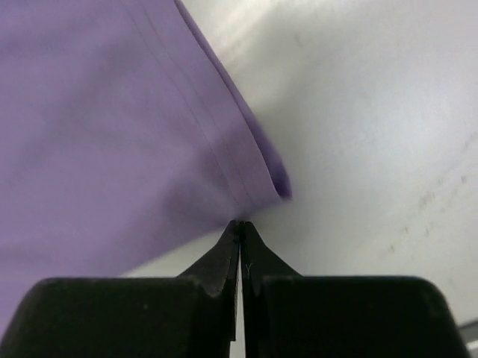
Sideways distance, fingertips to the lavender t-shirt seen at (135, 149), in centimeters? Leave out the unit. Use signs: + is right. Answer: -4.7
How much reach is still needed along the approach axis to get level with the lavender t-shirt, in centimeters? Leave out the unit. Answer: 2.1
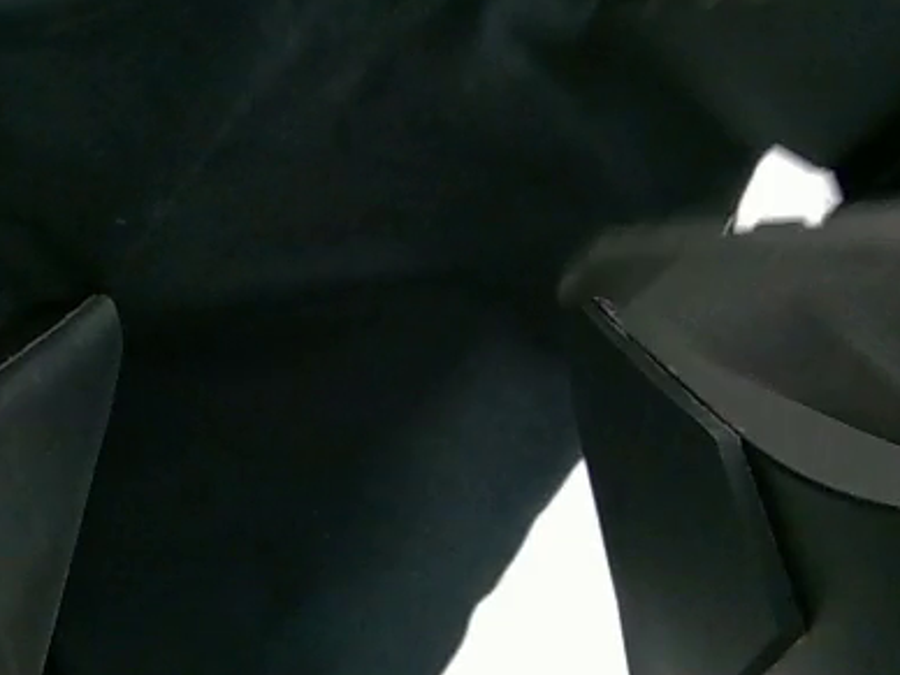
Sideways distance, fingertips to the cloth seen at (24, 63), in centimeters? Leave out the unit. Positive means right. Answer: -3.9
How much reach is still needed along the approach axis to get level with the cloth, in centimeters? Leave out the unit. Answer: 0.9
